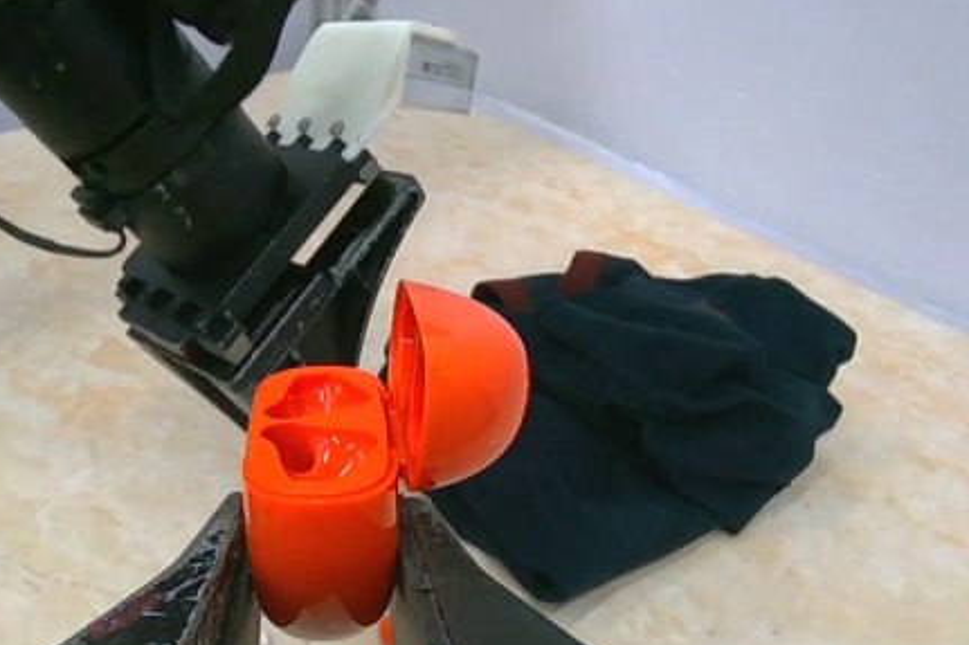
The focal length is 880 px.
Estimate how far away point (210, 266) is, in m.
0.295
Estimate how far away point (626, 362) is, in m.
0.401
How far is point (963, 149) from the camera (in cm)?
55.6
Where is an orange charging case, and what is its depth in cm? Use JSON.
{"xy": [338, 437], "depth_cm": 12.3}
